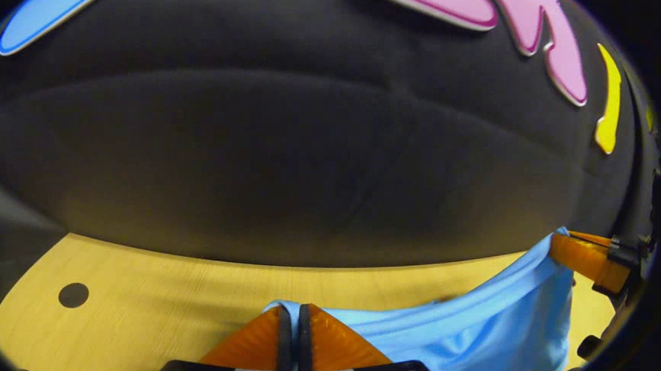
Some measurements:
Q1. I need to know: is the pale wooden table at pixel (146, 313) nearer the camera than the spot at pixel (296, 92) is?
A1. No

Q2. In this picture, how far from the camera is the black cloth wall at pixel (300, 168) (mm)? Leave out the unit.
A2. 173

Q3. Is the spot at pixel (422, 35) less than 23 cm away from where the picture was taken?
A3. Yes

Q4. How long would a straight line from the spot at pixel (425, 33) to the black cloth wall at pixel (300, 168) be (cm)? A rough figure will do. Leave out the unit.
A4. 14

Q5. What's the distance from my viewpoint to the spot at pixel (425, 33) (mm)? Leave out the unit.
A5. 118

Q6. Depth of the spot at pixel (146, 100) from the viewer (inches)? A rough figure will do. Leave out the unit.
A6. 5

